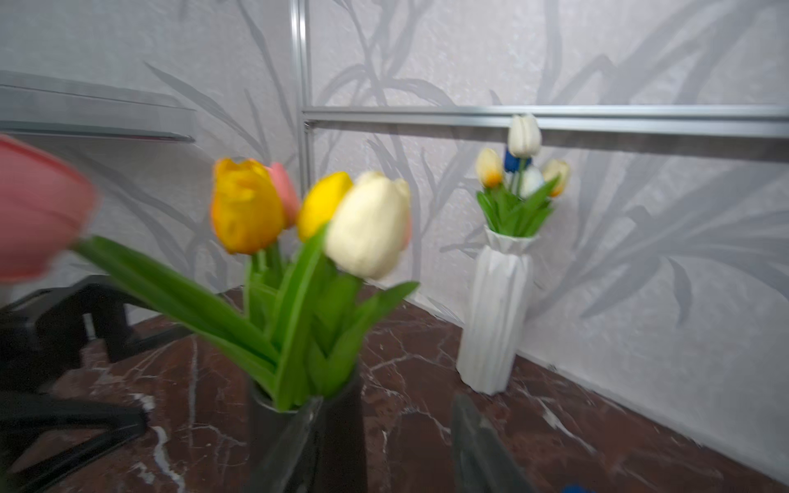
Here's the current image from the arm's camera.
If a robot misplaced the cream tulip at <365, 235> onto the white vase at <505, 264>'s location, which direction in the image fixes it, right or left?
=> left
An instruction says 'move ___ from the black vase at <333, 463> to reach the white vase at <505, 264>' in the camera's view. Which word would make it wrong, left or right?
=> left
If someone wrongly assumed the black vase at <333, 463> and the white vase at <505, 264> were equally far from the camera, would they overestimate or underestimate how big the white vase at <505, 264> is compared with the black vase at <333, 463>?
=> underestimate
